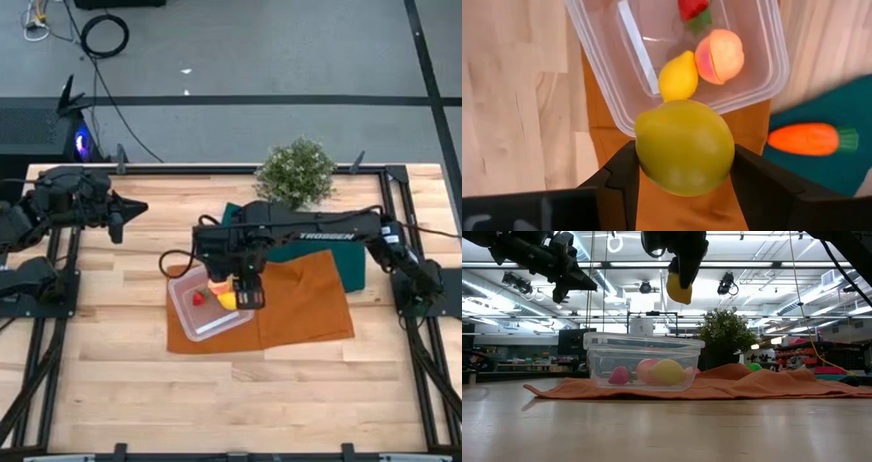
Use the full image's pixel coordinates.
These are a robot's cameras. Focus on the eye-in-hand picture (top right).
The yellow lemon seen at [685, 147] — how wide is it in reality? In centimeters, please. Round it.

4 centimeters

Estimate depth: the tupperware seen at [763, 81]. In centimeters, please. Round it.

20 centimeters

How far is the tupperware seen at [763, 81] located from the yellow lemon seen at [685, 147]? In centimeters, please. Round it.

16 centimeters

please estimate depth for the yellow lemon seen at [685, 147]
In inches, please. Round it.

3 inches

